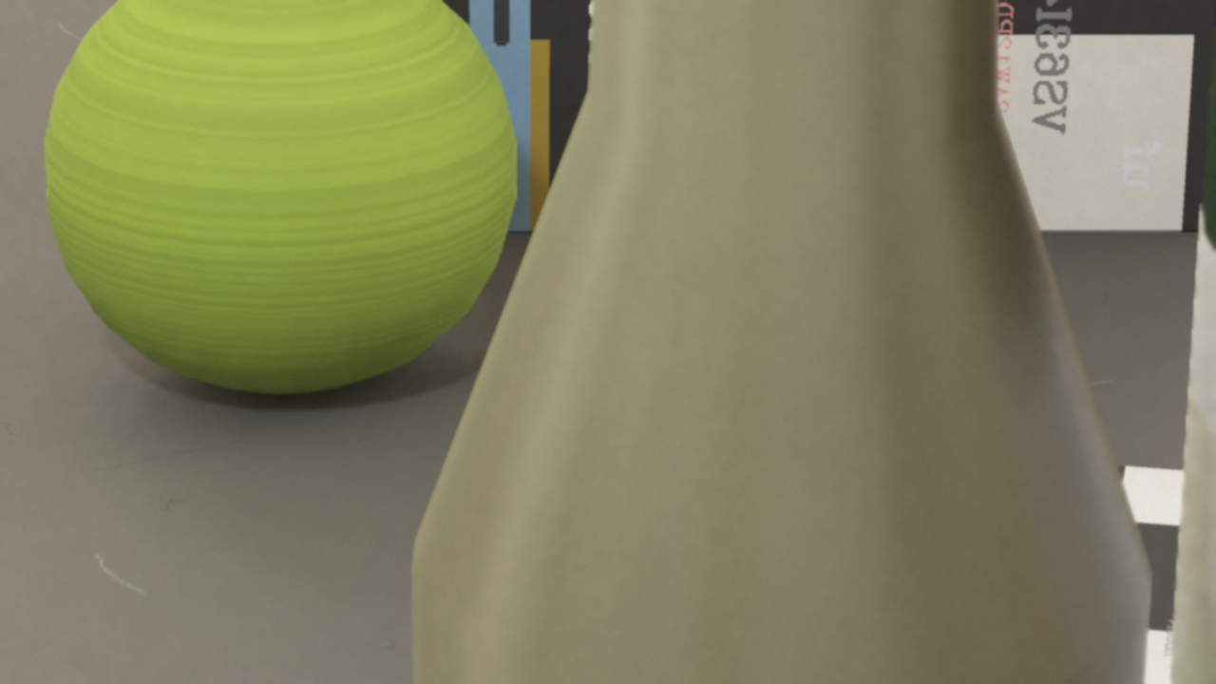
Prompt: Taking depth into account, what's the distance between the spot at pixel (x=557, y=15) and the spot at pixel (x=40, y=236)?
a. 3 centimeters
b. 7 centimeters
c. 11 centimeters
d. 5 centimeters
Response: c.

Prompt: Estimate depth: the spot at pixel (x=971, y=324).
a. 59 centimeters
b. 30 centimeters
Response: b.

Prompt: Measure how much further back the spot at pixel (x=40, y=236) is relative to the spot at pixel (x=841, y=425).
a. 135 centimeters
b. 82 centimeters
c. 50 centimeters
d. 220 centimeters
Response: c.

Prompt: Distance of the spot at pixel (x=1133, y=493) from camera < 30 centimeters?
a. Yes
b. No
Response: b.

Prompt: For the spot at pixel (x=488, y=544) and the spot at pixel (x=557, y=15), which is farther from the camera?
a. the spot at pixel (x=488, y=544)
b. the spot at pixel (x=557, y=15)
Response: b.

